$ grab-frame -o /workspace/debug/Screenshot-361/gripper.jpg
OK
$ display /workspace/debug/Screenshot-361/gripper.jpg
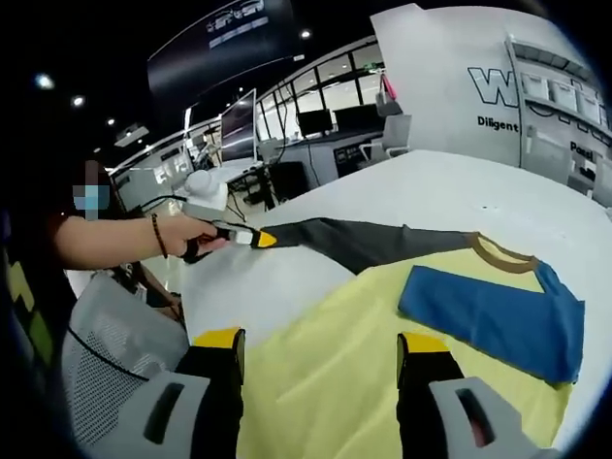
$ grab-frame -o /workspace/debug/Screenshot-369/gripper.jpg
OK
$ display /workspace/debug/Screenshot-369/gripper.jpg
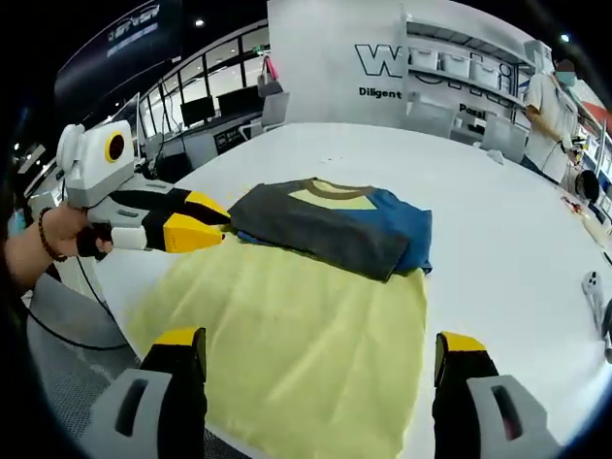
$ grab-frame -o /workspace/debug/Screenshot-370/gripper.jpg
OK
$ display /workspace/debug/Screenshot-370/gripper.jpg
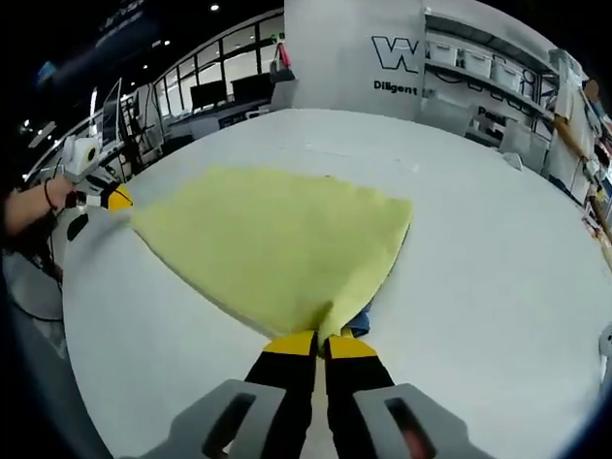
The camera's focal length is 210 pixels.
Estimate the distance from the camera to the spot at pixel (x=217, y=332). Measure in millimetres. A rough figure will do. 127 millimeters.
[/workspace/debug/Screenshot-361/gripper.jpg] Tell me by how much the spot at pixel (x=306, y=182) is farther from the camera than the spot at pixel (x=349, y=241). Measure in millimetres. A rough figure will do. 2235 millimeters.
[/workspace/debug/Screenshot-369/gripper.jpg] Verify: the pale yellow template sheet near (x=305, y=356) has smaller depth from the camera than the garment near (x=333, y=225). Yep.
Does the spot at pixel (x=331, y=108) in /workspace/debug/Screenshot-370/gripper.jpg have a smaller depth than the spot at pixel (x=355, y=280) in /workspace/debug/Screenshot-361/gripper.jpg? Nope.
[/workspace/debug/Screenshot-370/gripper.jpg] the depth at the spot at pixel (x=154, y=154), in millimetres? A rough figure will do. 2972 millimeters.
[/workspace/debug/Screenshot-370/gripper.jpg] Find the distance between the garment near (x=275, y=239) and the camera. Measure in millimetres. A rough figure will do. 193 millimeters.
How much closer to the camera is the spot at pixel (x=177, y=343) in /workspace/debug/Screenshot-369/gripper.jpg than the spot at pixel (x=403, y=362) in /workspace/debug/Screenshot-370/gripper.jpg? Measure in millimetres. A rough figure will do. 28 millimeters.
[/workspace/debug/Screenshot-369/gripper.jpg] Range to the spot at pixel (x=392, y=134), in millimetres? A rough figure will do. 774 millimeters.
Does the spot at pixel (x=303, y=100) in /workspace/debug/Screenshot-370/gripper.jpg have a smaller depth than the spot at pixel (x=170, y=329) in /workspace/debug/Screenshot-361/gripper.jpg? Nope.
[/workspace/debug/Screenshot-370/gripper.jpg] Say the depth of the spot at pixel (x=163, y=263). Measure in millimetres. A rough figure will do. 183 millimeters.
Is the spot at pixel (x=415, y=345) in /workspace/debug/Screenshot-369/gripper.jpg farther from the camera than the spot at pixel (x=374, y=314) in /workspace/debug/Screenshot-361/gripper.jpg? Nope.
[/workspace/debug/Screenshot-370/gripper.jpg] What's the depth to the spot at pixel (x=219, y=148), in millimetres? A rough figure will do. 487 millimeters.
